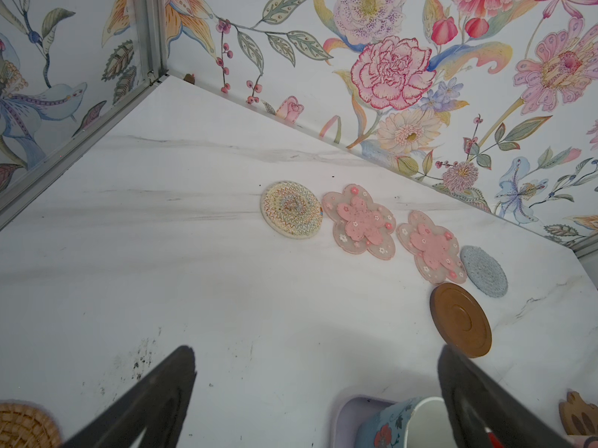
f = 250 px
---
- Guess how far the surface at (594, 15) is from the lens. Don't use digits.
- Three hundred sixty-five millimetres.
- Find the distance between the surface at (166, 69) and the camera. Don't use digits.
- Five hundred thirty-two millimetres.
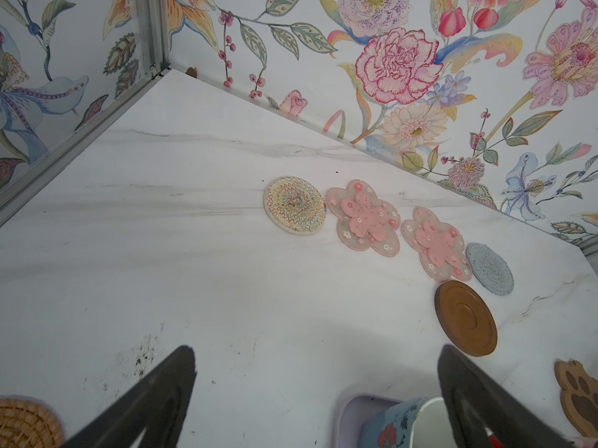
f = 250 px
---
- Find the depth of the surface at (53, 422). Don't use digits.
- Two hundred twelve millimetres.
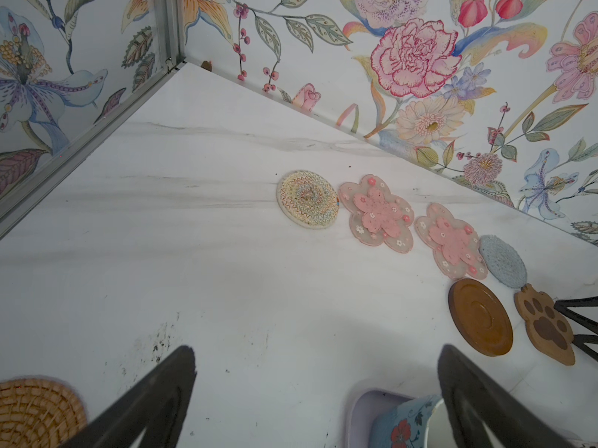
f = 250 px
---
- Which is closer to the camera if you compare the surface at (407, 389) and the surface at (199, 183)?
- The surface at (407, 389).
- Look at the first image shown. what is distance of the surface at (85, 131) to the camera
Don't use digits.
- Four hundred thirty millimetres.
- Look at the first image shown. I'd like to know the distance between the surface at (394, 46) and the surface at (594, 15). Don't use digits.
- Three hundred thirteen millimetres.
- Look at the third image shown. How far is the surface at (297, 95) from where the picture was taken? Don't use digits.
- Five hundred forty-four millimetres.
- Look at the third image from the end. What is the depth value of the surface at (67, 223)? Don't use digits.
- Two hundred ninety-seven millimetres.
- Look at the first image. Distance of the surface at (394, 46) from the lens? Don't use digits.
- Four hundred forty-seven millimetres.
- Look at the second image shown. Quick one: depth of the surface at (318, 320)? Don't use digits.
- Three hundred nineteen millimetres.
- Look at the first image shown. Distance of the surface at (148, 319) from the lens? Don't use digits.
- Two hundred seventy-two millimetres.
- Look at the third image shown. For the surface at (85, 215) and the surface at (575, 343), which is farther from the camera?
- The surface at (575, 343).
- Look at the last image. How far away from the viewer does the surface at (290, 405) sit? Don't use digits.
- Two hundred fifty-seven millimetres.
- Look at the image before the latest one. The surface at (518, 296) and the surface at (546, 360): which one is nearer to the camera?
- The surface at (546, 360).
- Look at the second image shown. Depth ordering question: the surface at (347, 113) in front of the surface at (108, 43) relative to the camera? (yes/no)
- No.
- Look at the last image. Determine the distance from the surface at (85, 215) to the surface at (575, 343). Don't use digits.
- Seven hundred fifty-four millimetres.
